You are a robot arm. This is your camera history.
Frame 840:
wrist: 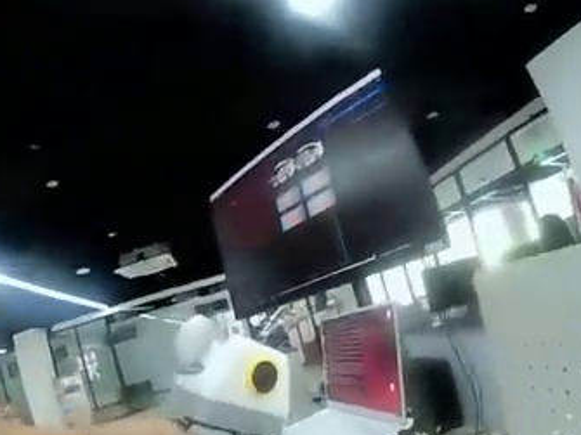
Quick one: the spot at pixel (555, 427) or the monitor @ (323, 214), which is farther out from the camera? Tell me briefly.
That would be the monitor @ (323, 214).
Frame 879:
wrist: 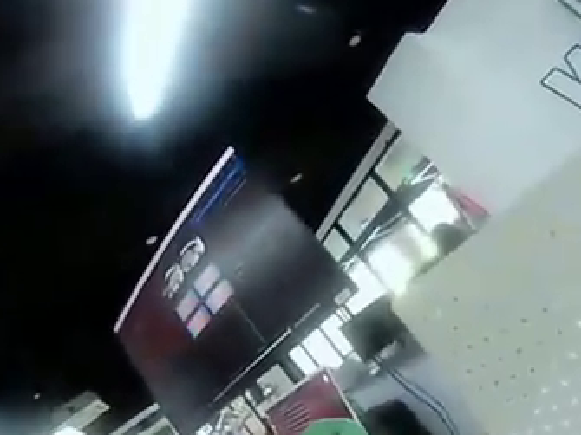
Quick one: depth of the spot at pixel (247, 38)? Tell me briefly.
Somewhere near 2.103 metres.
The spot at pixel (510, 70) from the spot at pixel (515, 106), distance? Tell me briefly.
They're about 0.283 metres apart.
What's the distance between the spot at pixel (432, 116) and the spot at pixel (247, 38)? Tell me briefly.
About 1.525 metres.
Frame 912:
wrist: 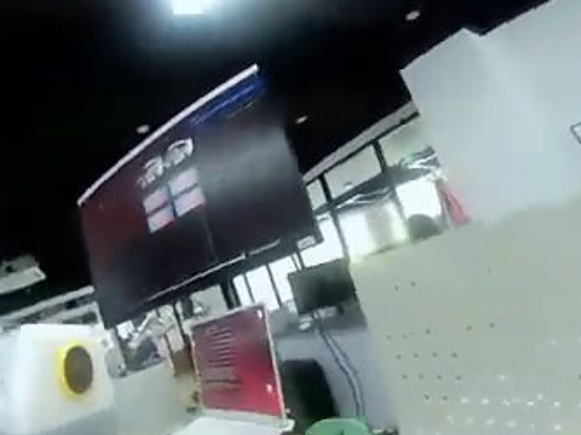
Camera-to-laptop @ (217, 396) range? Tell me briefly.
The laptop @ (217, 396) sits about 0.786 metres away.
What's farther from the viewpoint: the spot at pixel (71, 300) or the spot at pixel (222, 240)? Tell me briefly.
Probably the spot at pixel (71, 300).
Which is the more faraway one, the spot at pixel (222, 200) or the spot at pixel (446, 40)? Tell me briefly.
The spot at pixel (446, 40) is the more distant one.
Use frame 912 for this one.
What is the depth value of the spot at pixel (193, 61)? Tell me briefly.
Depth: 2.321 metres.
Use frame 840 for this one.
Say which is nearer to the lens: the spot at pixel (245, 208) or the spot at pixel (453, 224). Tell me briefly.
The spot at pixel (245, 208) is the nearer one.
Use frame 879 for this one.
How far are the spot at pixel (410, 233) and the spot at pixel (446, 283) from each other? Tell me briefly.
Estimated: 4.013 metres.
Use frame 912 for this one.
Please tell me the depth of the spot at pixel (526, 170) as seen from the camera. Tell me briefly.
Roughly 2.188 metres.
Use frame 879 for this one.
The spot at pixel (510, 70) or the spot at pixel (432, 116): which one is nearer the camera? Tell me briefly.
The spot at pixel (510, 70) sits closer.
